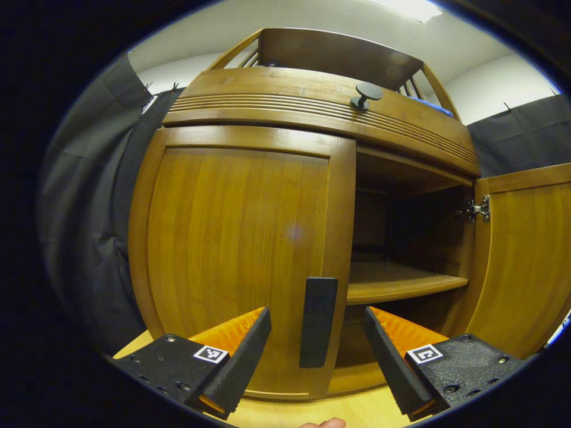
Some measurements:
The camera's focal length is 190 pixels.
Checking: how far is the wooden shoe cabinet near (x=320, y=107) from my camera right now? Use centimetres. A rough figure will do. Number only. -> 22
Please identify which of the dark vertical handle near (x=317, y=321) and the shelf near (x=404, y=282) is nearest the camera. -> dark vertical handle
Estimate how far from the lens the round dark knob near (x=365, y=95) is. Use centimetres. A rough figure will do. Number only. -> 18
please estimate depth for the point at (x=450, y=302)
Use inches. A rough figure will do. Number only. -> 9
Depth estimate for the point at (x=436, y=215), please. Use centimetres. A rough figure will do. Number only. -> 34
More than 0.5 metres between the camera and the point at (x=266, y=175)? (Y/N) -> N
